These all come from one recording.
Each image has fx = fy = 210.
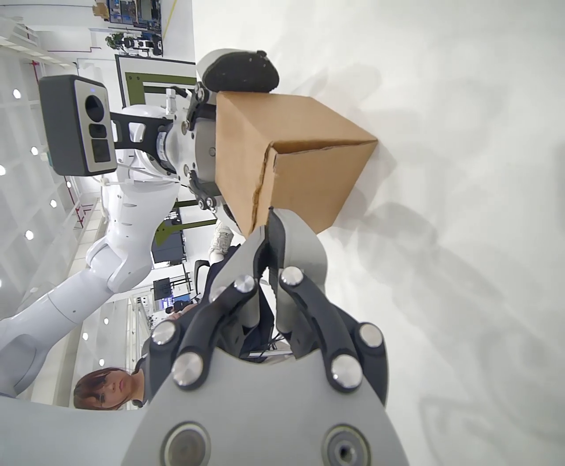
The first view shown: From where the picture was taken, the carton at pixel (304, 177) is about 12.2 cm away.
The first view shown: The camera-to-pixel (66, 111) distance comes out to 12.7 cm.
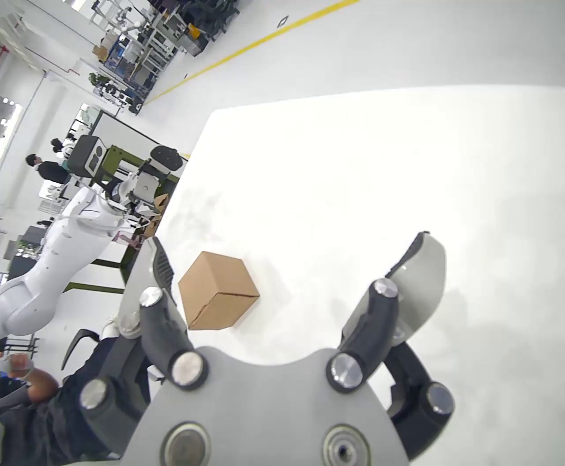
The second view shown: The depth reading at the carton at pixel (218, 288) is 27.9 cm.
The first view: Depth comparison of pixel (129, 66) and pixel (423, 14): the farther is pixel (129, 66).
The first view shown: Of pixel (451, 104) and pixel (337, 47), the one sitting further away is pixel (337, 47).
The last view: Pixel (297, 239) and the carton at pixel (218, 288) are 13.1 cm apart.
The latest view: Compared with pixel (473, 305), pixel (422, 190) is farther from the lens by 5.4 cm.
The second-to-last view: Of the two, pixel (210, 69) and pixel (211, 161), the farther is pixel (211, 161).
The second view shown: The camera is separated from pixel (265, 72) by 184.9 cm.
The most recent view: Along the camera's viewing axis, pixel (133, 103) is 468.0 cm out.
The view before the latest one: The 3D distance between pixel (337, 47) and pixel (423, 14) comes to 6.2 cm.
